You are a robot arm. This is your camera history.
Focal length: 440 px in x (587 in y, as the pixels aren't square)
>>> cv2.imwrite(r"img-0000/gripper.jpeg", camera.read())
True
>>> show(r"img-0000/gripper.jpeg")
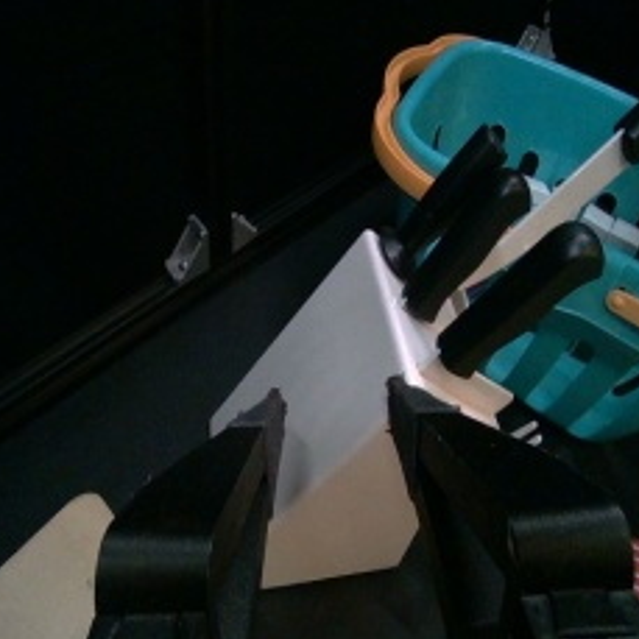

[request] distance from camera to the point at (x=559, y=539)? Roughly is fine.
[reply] 3 inches
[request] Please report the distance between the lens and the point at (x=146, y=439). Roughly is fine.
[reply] 10 inches
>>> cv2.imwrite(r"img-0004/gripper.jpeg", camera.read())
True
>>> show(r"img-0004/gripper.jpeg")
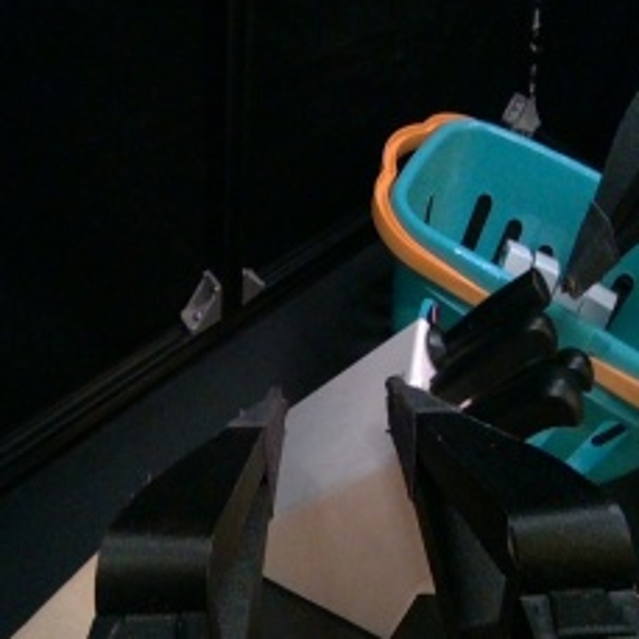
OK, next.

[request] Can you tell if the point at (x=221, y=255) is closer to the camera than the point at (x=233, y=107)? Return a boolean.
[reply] False
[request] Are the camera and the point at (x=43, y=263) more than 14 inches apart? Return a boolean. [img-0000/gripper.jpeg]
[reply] False
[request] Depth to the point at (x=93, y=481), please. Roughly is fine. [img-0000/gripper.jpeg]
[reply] 9 inches
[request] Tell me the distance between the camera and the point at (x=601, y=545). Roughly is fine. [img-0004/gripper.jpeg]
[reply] 3 inches
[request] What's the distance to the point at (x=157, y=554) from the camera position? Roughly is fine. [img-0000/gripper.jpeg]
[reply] 3 inches
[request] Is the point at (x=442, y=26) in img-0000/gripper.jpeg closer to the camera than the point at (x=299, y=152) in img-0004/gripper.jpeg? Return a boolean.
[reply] False
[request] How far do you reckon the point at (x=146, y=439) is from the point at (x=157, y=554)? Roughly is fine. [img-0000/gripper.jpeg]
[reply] 8 inches
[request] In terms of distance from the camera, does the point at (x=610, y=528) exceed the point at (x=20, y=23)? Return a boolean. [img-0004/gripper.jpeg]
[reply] False
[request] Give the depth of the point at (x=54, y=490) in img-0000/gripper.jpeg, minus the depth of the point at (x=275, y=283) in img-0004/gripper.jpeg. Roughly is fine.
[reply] -5 inches
